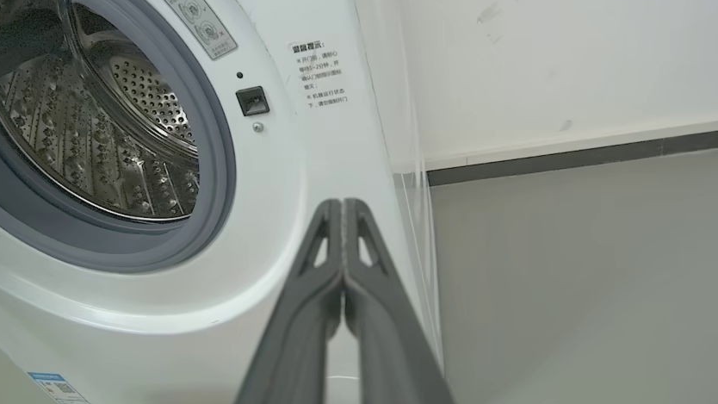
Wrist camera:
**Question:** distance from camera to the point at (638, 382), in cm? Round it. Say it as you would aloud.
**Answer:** Fifty-six centimetres.

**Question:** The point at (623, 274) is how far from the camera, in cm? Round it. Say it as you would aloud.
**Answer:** Seventy centimetres.

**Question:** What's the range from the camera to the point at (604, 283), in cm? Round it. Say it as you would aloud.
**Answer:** Seventy centimetres.

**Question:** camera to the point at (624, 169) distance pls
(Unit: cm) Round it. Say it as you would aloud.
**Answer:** Ninety-one centimetres.

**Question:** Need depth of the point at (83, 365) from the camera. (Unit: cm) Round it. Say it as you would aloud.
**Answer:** Fifty-seven centimetres.

